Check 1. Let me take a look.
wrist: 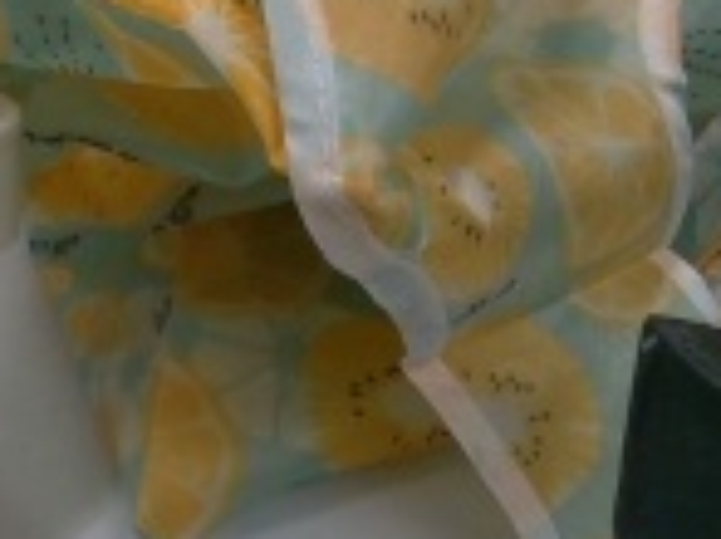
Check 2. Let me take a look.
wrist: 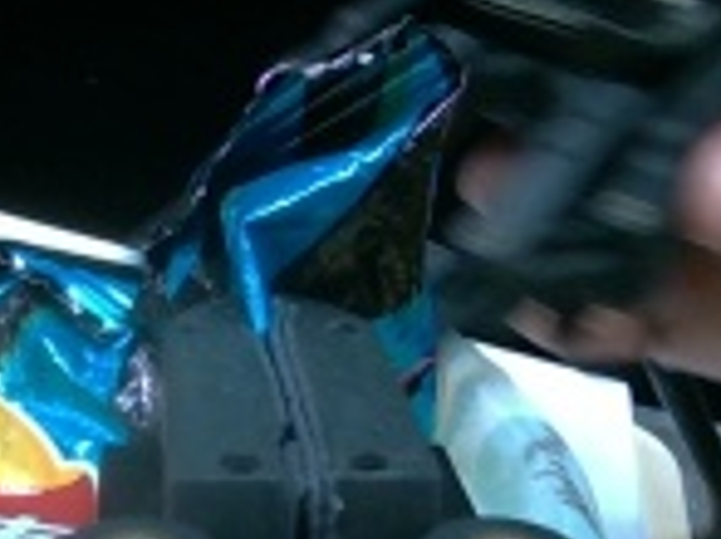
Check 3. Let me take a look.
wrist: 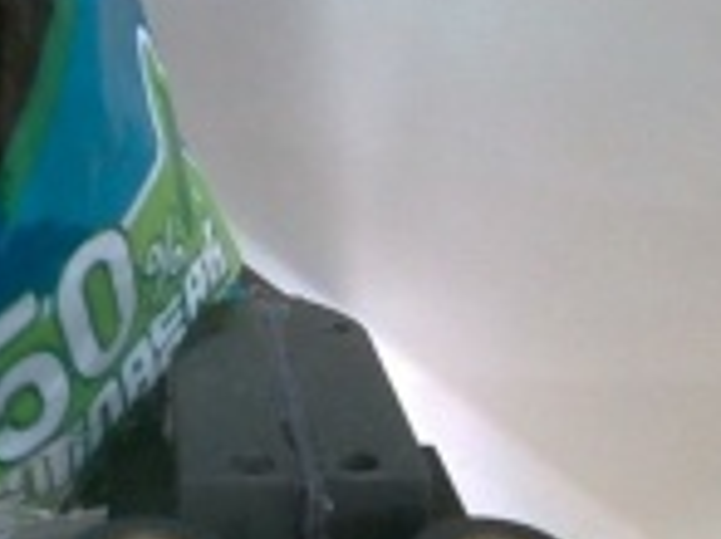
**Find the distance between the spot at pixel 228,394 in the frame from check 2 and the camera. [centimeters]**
about 9.4cm

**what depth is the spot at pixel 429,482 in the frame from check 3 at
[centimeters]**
about 8.4cm

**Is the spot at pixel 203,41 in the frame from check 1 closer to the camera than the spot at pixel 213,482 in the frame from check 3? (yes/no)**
no

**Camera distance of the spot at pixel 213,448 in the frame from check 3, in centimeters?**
about 8.3cm

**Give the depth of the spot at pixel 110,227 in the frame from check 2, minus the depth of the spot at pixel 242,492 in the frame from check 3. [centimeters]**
130.7cm

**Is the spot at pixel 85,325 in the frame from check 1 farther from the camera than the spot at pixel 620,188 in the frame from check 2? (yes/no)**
yes

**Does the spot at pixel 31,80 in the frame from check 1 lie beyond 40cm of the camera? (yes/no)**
no

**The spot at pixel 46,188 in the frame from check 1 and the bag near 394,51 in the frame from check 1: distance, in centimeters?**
about 11.8cm

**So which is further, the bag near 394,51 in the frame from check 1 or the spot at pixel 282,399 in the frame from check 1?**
the spot at pixel 282,399 in the frame from check 1

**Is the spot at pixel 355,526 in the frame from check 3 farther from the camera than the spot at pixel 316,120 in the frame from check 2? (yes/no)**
no

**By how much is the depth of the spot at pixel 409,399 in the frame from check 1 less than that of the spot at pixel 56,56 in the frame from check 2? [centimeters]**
102.7cm

